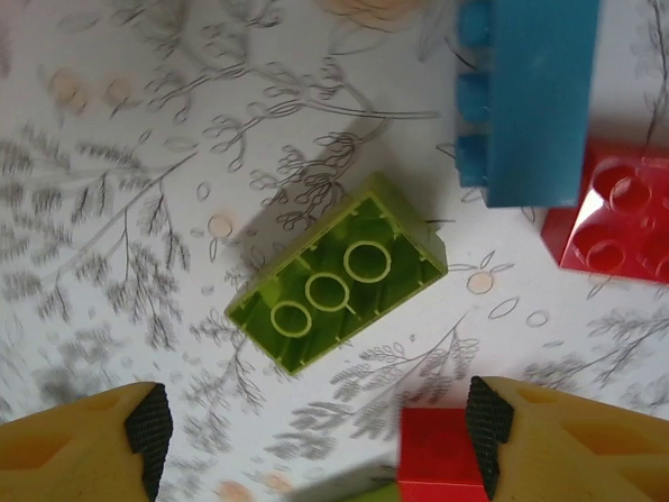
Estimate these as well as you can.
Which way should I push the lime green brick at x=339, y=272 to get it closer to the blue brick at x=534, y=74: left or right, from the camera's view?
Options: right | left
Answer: right
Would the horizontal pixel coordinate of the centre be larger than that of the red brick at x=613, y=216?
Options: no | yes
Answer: no
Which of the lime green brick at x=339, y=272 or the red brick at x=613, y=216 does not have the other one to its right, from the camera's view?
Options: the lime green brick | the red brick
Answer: the red brick
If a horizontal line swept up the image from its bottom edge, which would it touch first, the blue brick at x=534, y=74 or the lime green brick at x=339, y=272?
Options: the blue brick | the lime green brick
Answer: the lime green brick
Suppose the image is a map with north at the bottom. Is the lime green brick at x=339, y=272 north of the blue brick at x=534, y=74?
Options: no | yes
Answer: yes
